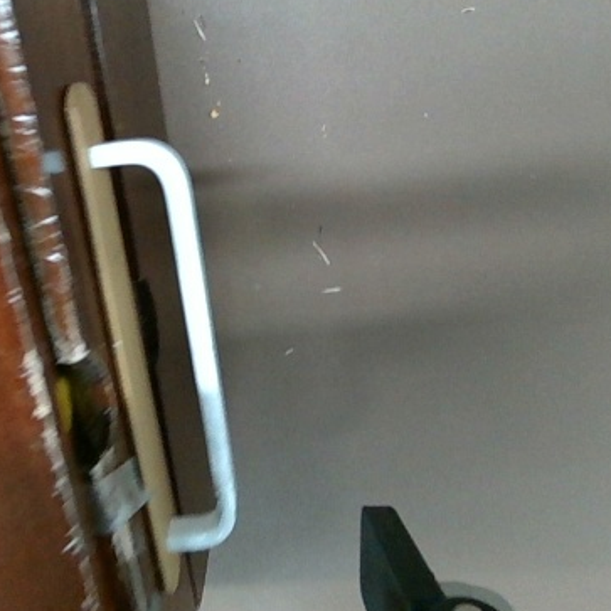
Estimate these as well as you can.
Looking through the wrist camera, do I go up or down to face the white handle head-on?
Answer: Down.
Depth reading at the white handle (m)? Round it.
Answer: 0.27 m.
